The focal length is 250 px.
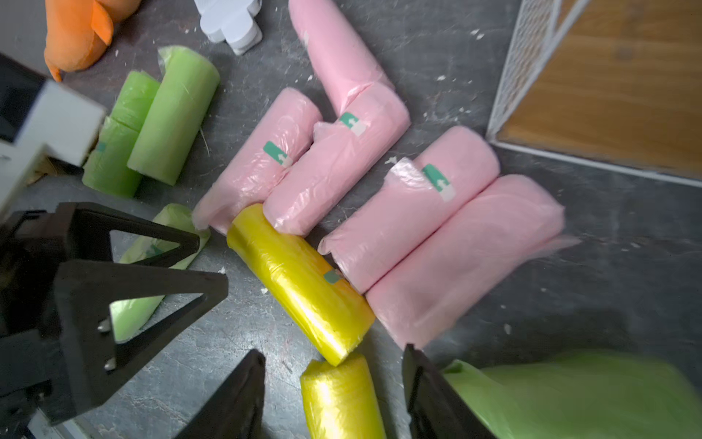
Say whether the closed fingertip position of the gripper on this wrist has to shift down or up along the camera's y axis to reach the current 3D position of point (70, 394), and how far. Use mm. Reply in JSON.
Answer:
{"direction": "down", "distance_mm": 20}

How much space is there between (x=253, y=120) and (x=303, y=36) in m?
0.096

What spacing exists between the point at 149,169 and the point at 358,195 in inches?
8.47

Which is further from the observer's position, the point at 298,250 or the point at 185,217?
the point at 185,217

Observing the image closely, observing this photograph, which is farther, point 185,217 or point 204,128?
point 204,128

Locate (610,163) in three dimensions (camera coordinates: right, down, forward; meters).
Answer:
(0.208, -0.040, 0.187)

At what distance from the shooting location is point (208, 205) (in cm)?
21.5

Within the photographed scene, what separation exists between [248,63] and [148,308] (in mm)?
275

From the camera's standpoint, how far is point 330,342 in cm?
16.7

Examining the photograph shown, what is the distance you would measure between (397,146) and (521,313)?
16.2cm

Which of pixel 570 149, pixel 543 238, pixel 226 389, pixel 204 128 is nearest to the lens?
pixel 226 389

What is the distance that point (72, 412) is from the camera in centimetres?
10.9

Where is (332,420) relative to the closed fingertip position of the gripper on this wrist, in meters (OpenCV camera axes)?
(-0.004, 0.070, 0.064)

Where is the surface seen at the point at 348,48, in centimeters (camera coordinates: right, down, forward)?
(1.0, -14.5, 22.3)

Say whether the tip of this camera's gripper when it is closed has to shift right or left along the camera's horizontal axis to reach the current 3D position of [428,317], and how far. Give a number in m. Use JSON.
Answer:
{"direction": "right", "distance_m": 0.059}

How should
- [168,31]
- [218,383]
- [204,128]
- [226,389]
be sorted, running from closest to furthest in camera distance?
[226,389], [218,383], [204,128], [168,31]

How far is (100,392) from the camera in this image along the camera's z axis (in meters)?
0.114

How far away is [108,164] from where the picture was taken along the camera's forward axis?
264mm

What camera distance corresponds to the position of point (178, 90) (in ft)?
0.854

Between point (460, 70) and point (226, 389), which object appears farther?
point (460, 70)

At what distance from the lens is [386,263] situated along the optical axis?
0.564 ft

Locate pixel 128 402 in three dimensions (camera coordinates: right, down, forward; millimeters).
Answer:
(-209, 171, 245)

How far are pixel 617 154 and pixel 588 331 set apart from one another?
12.2cm

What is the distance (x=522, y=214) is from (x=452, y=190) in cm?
4.4

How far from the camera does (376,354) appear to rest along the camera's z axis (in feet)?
0.656

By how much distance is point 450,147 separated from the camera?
0.594 ft

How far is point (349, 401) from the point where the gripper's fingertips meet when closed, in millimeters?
92
